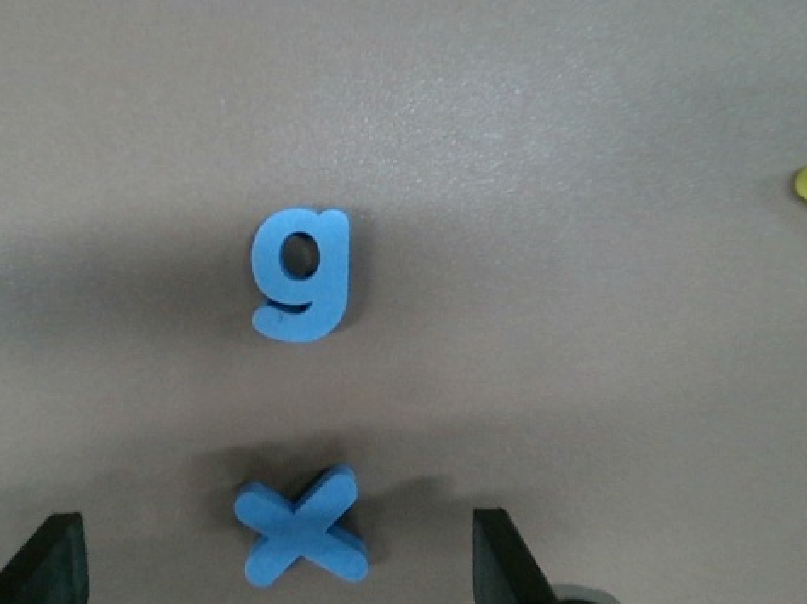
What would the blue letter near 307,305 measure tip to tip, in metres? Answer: ~0.032 m
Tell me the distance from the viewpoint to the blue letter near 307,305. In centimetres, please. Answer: ~16.2 cm
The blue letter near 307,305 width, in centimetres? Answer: ~2.2 cm
